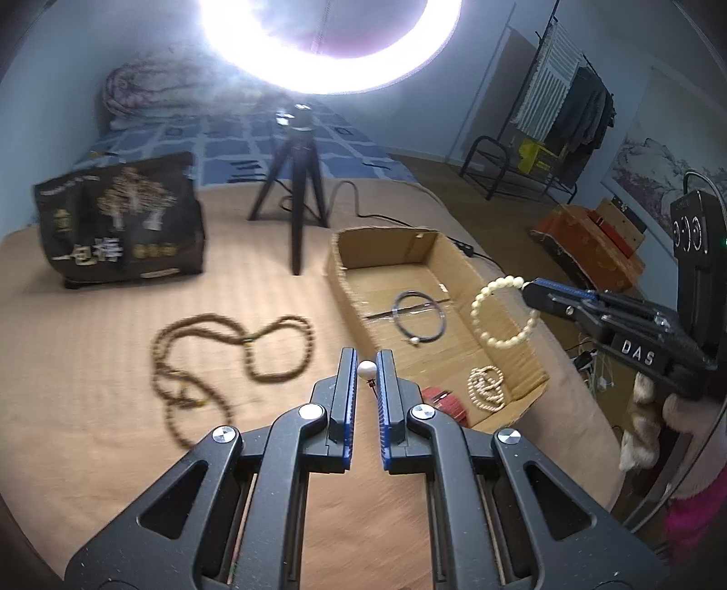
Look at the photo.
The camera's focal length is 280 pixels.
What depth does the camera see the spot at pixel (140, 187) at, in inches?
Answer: 8 in
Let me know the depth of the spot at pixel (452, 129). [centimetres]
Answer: 180 cm
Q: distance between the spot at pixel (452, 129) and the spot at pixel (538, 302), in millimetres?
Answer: 2092 mm
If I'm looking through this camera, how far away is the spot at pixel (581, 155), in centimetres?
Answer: 164 cm
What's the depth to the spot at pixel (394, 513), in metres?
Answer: 0.18 m
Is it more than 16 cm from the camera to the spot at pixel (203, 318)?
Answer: Yes
